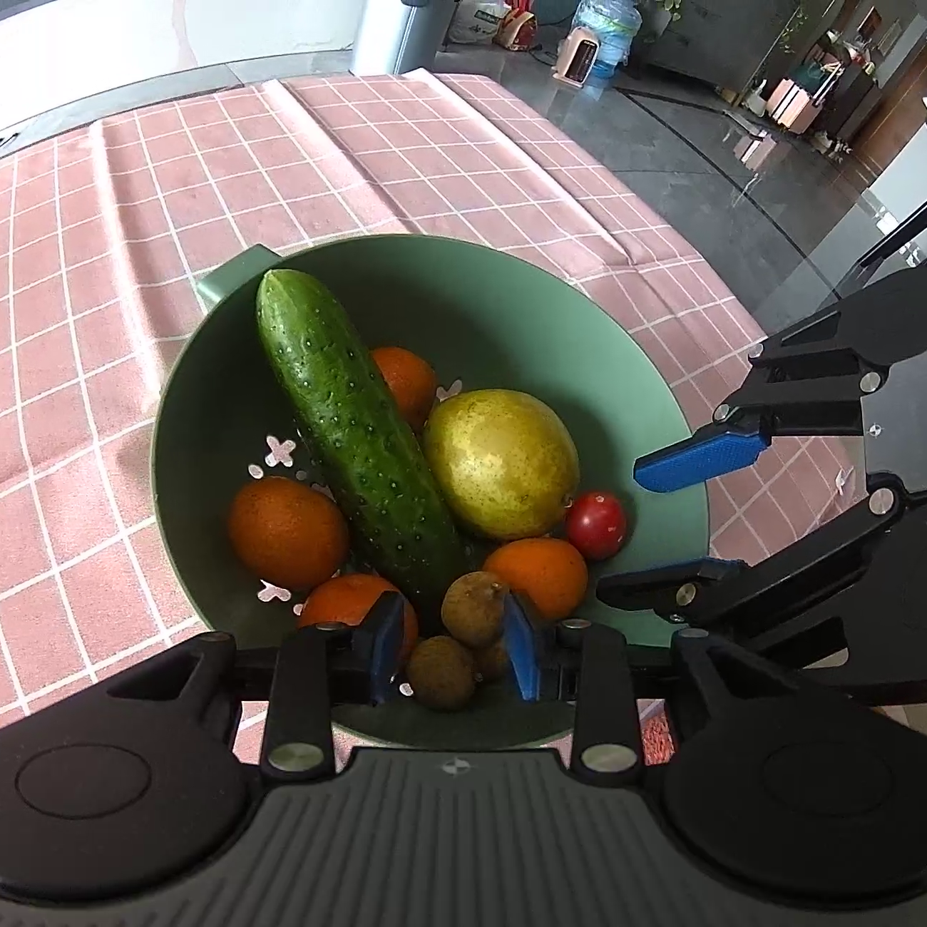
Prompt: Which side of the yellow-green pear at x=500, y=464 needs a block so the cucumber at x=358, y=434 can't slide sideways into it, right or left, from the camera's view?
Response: left

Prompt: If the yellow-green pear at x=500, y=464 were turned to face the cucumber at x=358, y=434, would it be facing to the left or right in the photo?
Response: left

